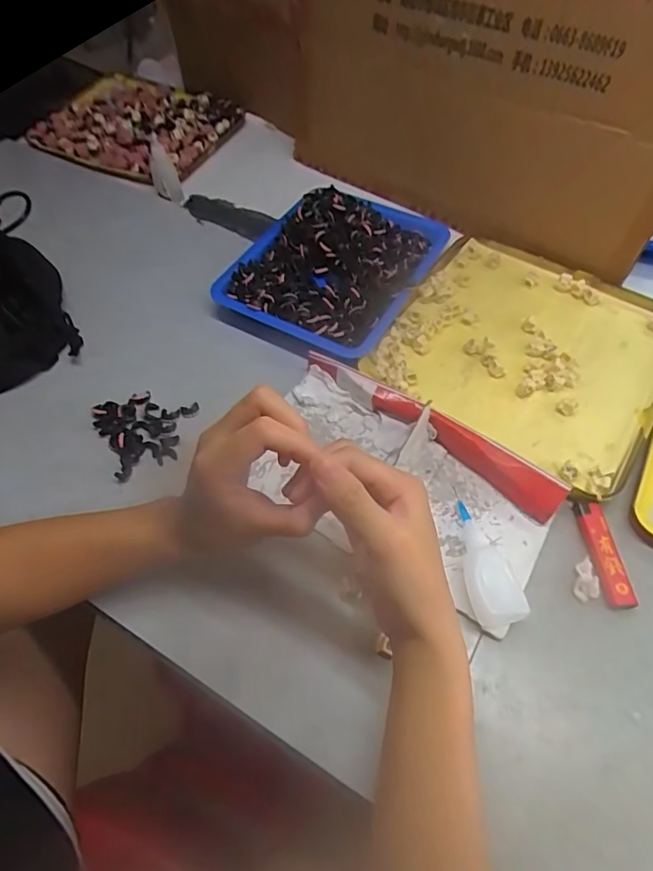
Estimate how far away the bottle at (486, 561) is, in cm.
36.7
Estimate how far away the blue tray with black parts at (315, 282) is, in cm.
53.9
